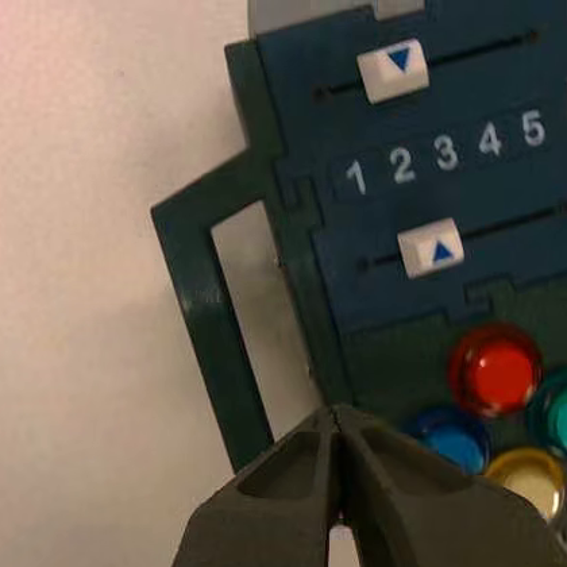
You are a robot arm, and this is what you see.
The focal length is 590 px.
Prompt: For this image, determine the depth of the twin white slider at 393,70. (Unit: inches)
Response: 6.6 inches.

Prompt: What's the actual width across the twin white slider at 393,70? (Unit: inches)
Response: 0.7 inches.

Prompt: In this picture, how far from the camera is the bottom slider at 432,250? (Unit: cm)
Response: 17.8 centimeters.

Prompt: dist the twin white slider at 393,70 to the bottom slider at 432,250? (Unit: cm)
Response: 5.3 centimeters.

